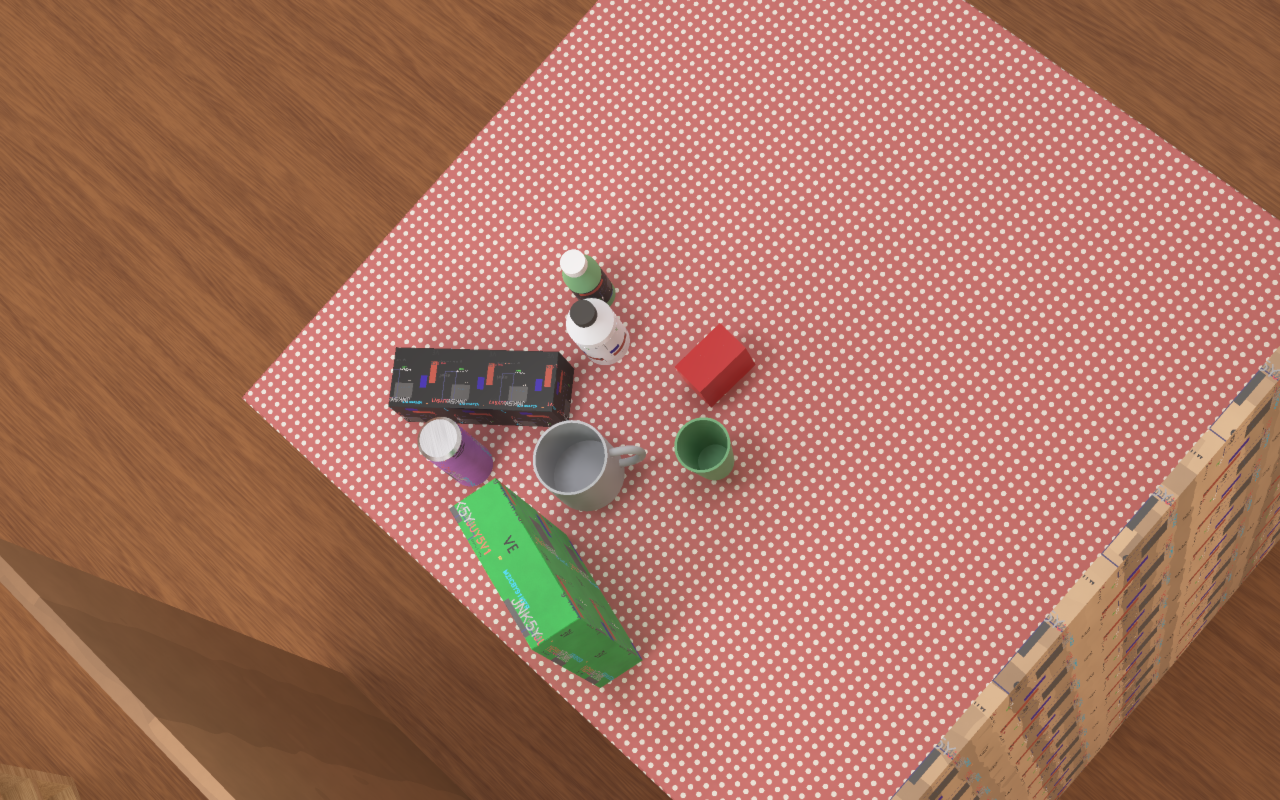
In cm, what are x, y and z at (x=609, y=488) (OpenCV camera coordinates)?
(-3.6, 10.3, 237.3)

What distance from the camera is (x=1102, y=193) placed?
93.47 inches

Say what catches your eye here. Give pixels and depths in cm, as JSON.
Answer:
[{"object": "bottle", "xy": [586, 277], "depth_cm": 238.3}]

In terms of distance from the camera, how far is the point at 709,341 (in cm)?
236.1

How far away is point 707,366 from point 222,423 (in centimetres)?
146.8

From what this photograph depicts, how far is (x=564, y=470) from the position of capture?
2.426m

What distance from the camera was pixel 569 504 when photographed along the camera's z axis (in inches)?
94.03

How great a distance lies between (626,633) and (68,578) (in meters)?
0.683

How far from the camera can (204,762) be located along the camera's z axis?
2189 mm

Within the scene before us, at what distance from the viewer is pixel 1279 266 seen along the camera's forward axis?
2.305 m

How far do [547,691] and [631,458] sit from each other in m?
1.021

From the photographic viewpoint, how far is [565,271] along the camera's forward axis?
7.763 feet

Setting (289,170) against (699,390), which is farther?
(289,170)

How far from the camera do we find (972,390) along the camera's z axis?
7.696 feet

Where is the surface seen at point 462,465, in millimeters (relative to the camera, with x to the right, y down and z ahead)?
(-206, 76, 2366)

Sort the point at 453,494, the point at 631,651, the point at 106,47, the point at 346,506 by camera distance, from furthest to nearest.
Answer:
1. the point at 106,47
2. the point at 346,506
3. the point at 453,494
4. the point at 631,651

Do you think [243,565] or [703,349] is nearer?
[703,349]

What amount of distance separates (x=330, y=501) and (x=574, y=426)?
1.217 m
